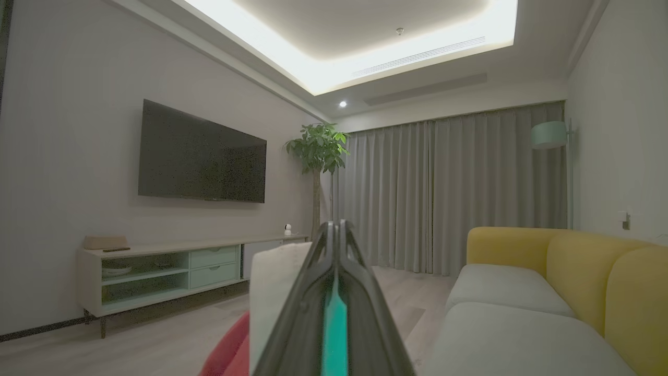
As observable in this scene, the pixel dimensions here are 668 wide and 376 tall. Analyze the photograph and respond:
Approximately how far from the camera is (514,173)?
2.915 metres

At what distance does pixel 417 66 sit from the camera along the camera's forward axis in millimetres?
2727

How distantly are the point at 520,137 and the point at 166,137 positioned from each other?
11.757 feet

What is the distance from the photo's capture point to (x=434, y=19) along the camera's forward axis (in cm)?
227.4

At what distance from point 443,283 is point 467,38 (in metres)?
2.503

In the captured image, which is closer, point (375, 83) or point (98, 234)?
point (98, 234)

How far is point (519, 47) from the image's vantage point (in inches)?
91.17

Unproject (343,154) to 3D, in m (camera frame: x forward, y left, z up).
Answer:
(3.563, -0.126, 0.758)

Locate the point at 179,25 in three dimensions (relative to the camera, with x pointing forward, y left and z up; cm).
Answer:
(214.7, 133.4, 158.1)

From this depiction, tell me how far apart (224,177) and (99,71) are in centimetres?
114.6

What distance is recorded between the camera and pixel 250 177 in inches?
106.65

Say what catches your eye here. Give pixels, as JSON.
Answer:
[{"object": "garment", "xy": [229, 350]}]

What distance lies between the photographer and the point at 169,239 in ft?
6.917

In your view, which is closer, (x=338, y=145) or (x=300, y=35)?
(x=300, y=35)

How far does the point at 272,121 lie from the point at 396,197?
6.322ft

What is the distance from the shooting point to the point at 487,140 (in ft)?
10.064

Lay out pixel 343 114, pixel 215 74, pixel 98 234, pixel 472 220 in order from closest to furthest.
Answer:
1. pixel 98 234
2. pixel 215 74
3. pixel 472 220
4. pixel 343 114

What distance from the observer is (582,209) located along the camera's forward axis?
2201mm
